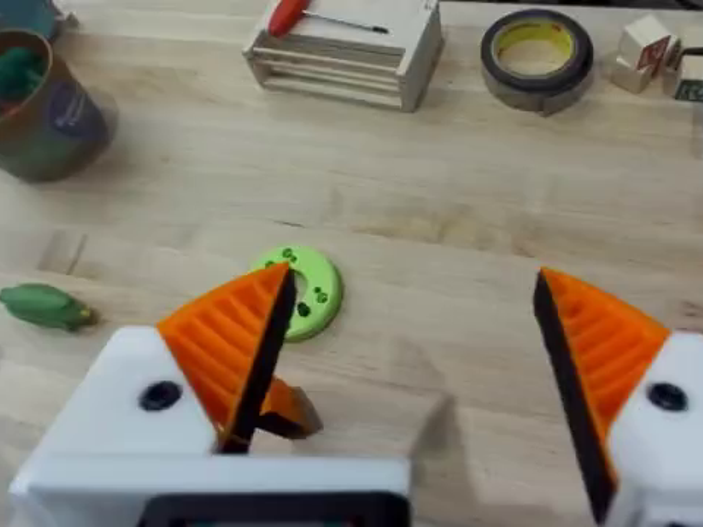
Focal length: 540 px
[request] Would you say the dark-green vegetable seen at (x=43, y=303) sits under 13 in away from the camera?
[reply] No
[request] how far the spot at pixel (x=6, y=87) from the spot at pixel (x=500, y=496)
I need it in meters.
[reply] 0.602
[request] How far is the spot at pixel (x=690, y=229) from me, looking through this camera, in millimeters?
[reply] 435
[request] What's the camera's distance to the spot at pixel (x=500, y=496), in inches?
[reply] 15.2
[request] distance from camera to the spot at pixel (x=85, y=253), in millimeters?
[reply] 567
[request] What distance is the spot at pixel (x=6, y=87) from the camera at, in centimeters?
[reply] 57.1
